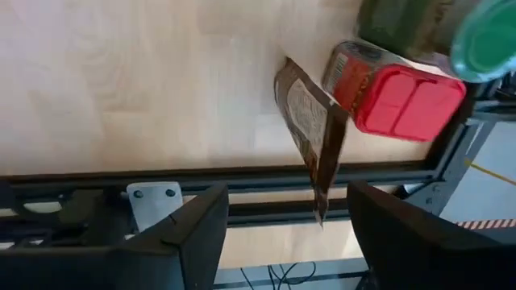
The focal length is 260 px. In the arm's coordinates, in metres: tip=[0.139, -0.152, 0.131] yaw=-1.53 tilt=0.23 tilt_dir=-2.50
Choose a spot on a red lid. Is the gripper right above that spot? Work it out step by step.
Red lid: pixel (411, 101)
Spot straight below the gripper: (249, 82)
Gap right in the image ≈ 0.093 m
Gap up in the image ≈ 0.012 m (measured parallel to the ground, though from here the point appears below the landing spot)
Image right, in the arm's axes = (cos(yaw), sin(yaw)) = (cos(-1.53), sin(-1.53)) = (0.041, -0.999)
Image up, in the arm's axes = (-sin(yaw), cos(yaw)) = (0.999, 0.041)
Move = gap right × image right + gap up × image up = 0.093 × (0.041, -0.999) + 0.012 × (0.999, 0.041) = (0.016, -0.092) m
Target = tip + move = (0.139, -0.152) + (0.016, -0.092) = (0.155, -0.244) m
Length of the move = √(0.016² + (-0.092)²) = 0.093 m
Lined up (within 0.02 m)? 0.093 ≥ 0.02, so no
